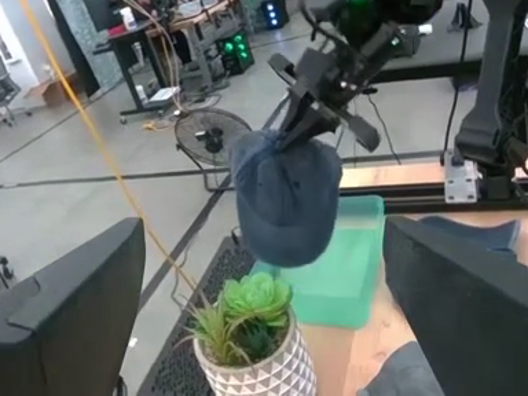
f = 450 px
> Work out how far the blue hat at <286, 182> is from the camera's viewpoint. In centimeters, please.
58.4 centimeters
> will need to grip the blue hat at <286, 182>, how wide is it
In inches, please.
5.3 inches
